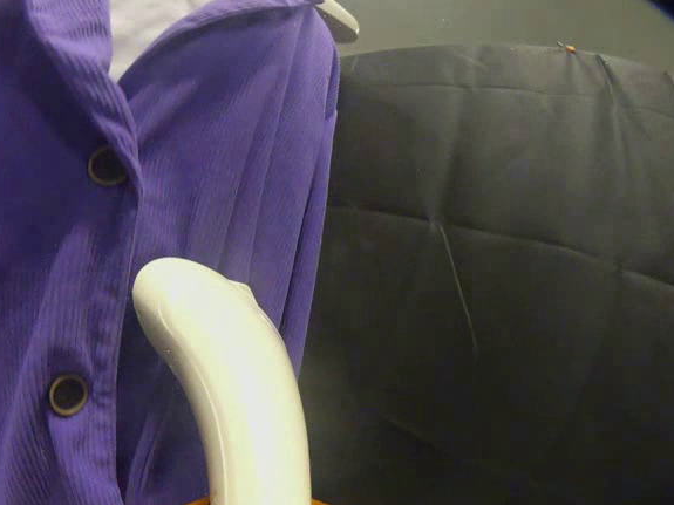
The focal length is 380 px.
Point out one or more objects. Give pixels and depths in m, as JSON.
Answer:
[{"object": "black cloth booth wall", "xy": [551, 284], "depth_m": 0.541}, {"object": "garment steamer", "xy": [235, 414], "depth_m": 0.102}]

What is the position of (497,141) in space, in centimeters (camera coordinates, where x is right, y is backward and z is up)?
(30.3, -64.8, 24.9)

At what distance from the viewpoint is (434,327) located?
24.66 inches

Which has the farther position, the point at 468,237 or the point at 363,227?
the point at 363,227

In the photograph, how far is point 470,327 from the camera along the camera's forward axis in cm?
59.4

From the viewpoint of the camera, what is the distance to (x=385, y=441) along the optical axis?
1.986ft

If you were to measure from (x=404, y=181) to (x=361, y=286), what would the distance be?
24.9cm

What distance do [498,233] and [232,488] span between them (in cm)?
61.6

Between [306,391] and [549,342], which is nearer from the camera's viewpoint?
[549,342]

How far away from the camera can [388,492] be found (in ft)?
1.849

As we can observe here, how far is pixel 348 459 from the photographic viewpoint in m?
0.625

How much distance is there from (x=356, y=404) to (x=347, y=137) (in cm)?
63.7

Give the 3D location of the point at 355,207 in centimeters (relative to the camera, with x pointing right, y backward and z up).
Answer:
(4.0, -77.4, 10.4)

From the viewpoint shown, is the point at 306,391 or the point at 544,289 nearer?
the point at 544,289

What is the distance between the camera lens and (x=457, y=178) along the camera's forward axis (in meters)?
0.674

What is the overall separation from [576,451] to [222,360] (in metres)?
0.599

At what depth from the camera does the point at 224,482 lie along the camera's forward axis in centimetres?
8.9

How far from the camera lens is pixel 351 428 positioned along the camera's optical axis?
0.646 metres
